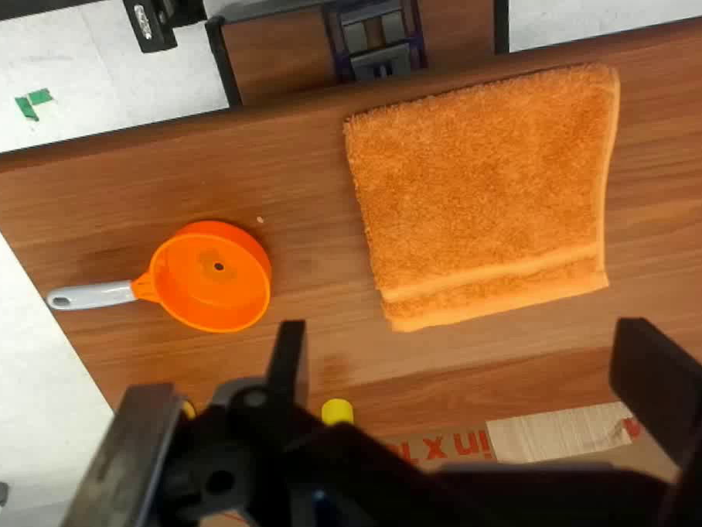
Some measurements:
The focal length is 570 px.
> How wide does the orange towel seen at [485, 186] measure, in cm?
18.0 centimetres
> Work out how far the orange bowl seen at [214, 290] is from the camera's viewpoint. Measure in cm.
46.1 centimetres
> Estimate how far from the lens the grey handle seen at [91, 296] is. Measure in cm.
45.1 centimetres
